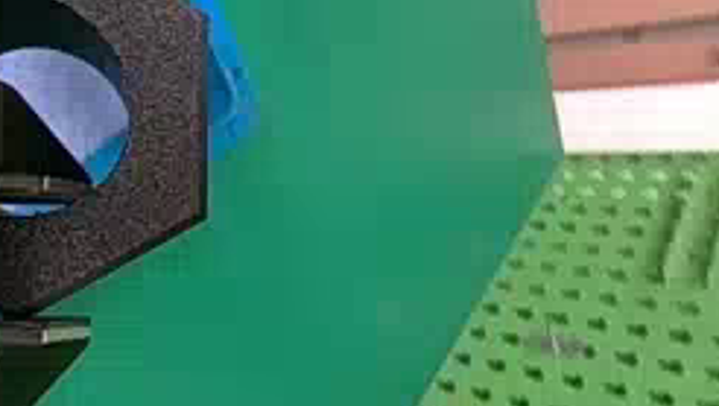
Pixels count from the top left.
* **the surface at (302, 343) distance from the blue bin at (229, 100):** 29.2 cm
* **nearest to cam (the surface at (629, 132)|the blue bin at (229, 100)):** The blue bin at (229, 100)
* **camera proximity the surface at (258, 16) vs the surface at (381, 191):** The surface at (258, 16)
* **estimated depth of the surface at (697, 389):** 68.8 cm
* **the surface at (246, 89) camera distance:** 41.6 cm
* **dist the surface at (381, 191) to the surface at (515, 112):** 37.7 cm
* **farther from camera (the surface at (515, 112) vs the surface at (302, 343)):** The surface at (515, 112)
